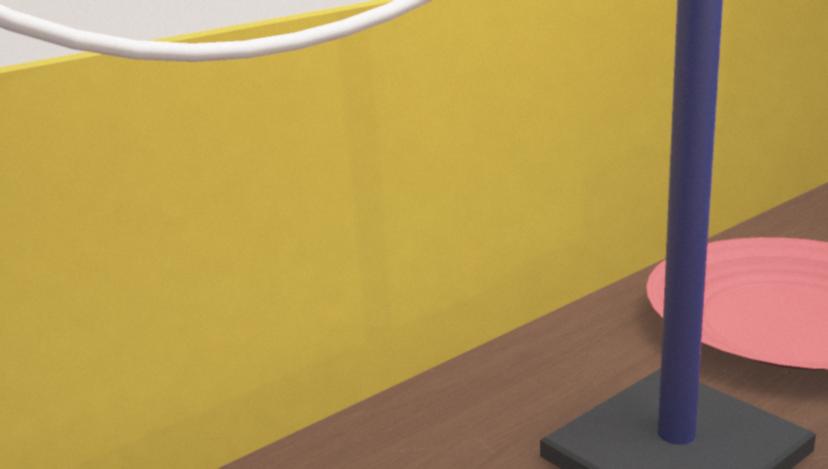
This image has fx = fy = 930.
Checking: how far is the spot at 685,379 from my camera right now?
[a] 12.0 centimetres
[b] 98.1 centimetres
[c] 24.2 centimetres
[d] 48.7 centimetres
[d] 48.7 centimetres
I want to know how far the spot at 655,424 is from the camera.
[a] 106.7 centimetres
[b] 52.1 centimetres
[b] 52.1 centimetres
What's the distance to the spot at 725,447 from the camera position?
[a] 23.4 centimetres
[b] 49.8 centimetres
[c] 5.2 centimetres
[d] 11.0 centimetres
[b] 49.8 centimetres
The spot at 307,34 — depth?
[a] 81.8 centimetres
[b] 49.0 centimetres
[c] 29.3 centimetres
[c] 29.3 centimetres
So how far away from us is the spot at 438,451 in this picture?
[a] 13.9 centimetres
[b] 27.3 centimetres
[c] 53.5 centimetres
[c] 53.5 centimetres
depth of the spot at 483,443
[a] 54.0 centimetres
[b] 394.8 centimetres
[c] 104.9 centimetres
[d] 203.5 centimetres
[a] 54.0 centimetres
